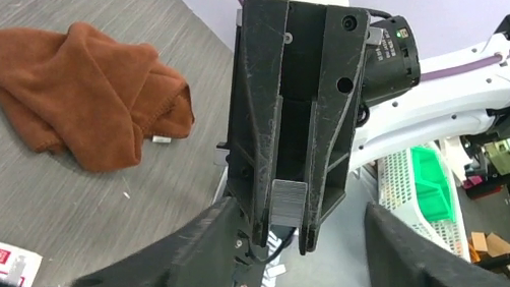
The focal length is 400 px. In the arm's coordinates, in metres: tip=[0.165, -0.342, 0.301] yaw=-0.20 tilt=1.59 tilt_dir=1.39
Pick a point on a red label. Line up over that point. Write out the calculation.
Red label: at (1, 255)
Going straight down, the gripper lands at: (279, 216)
Offset right in the picture ≈ -0.042 m
Offset up in the picture ≈ 0.057 m (as if seen from straight overhead; perspective puts the point's pixel below the landing spot)
Picture right, in the arm's axes = (cos(yaw), sin(yaw)) = (cos(-0.20), sin(-0.20)) = (0.980, -0.199)
Picture up, in the arm's axes = (-sin(yaw), cos(yaw)) = (0.199, 0.980)
Move = offset right * picture right + offset up * picture up = -0.042 * (0.980, -0.199) + 0.057 * (0.199, 0.980) = (-0.030, 0.064) m
New position = tip + move = (0.165, -0.342) + (-0.030, 0.064) = (0.135, -0.278) m
Distance to move = sqrt((-0.030)^2 + 0.064^2) = 0.071 m
Lined up before moving (within 0.02 m)? 0.071 >= 0.02, so no
